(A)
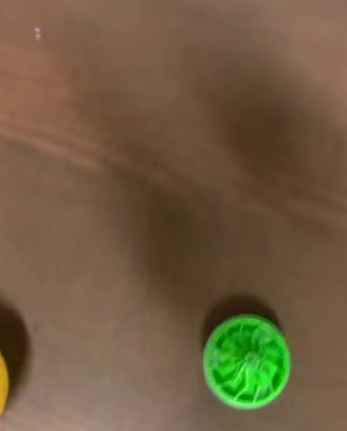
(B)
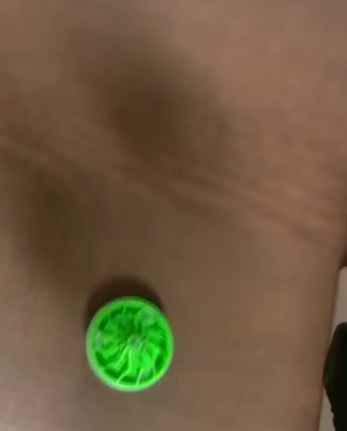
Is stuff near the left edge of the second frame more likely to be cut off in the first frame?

no

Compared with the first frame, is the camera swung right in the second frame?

yes

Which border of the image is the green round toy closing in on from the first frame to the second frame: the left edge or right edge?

left edge

